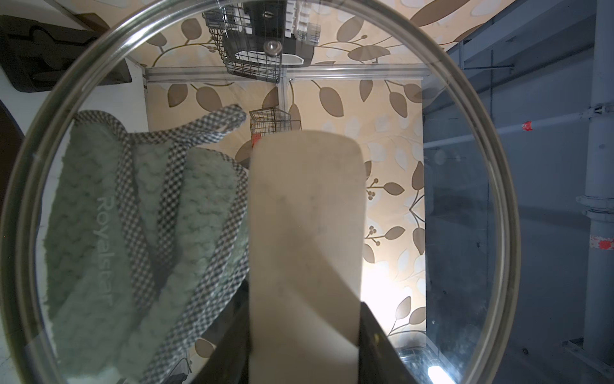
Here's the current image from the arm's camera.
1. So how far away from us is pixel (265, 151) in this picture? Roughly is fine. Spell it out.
seven centimetres
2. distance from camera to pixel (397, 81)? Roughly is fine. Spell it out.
seventy-eight centimetres
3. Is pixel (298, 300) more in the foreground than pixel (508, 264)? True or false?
true
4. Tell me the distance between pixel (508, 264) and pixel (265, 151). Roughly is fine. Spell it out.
eighteen centimetres
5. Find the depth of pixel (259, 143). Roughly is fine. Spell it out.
eight centimetres
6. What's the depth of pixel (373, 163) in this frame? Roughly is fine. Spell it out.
seventy-nine centimetres
